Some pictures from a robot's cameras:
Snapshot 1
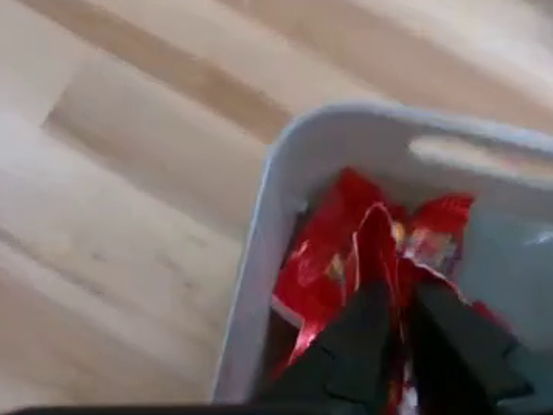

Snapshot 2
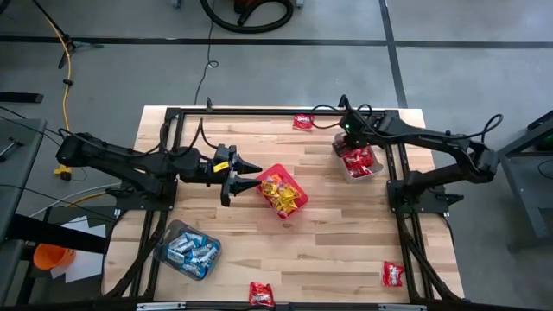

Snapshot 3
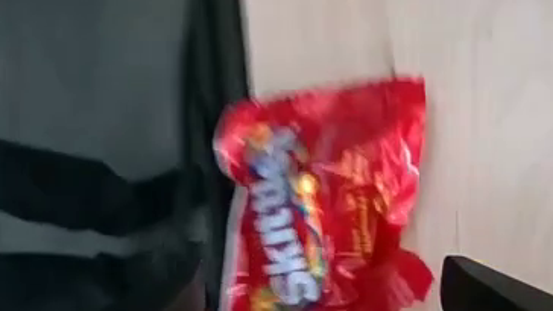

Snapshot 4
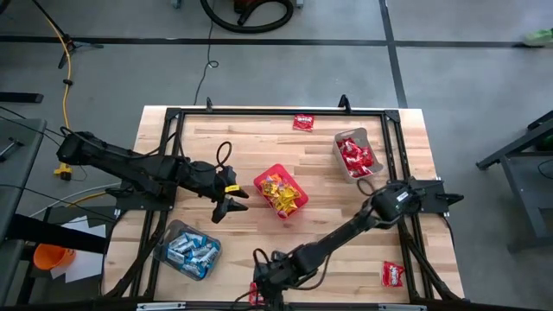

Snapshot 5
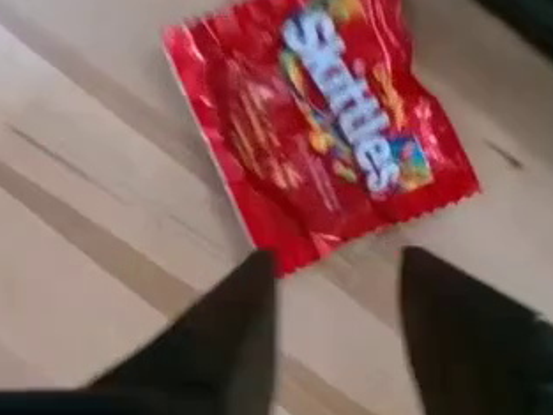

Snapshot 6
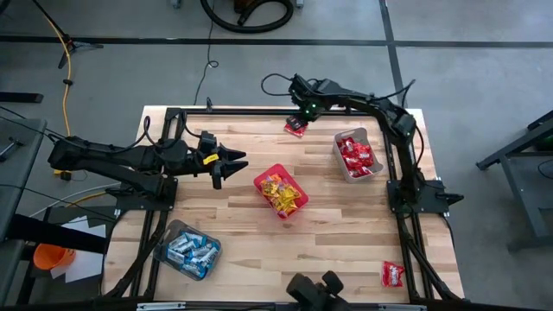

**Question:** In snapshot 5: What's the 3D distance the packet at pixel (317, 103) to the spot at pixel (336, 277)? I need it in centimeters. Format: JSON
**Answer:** {"answer_cm": 5.7}

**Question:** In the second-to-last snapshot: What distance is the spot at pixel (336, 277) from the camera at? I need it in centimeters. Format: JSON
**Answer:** {"answer_cm": 18.6}

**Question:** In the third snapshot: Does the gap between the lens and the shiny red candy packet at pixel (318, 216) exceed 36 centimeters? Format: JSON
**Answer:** {"answer": false}

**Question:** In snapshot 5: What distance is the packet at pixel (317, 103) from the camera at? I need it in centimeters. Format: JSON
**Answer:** {"answer_cm": 17.1}

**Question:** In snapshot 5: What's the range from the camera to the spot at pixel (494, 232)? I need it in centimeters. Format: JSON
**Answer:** {"answer_cm": 17.9}

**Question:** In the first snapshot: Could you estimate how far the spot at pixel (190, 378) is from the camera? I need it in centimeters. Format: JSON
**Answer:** {"answer_cm": 21.3}

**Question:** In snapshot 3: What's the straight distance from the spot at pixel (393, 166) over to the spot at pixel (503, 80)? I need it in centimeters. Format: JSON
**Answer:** {"answer_cm": 4.2}

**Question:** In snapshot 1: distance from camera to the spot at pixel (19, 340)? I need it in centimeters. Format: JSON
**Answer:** {"answer_cm": 22.1}

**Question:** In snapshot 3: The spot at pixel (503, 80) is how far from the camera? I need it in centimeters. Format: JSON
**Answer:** {"answer_cm": 14.7}

